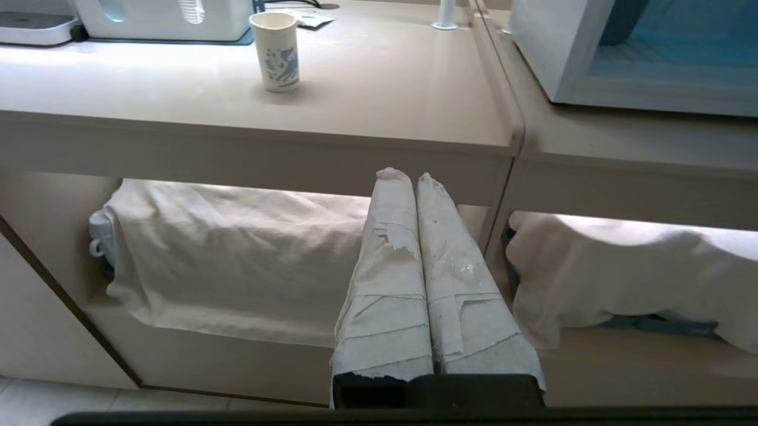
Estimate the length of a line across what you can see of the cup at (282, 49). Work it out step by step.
Real size ≈ 5.5 cm
Edge pixels: (257, 54), (297, 47)
Apparent size = sqrt((297 - 257)^2 + (54 - 47)^2) = 41 px
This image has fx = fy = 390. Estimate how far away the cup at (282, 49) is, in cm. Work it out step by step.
Distance = focal length * real size / apparent size = 390 * 5.5 / 41 = 52.3 cm
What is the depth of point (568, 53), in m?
0.48
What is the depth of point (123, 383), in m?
1.04
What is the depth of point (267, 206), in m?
0.81
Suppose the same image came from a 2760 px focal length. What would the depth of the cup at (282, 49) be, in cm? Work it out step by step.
Distance = focal length * real size / apparent size = 2760 * 5.5 / 41 = 370.2 cm
